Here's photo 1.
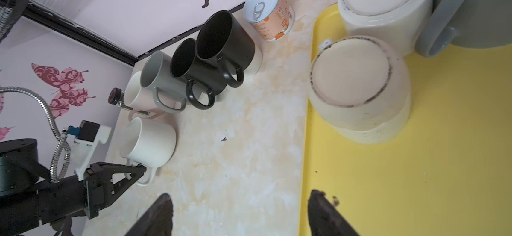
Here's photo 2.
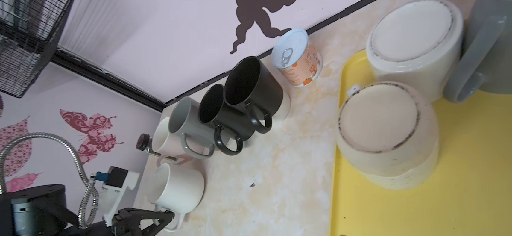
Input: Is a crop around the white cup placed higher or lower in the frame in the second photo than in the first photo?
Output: lower
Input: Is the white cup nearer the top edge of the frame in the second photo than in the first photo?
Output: no
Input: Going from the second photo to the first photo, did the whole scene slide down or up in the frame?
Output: up
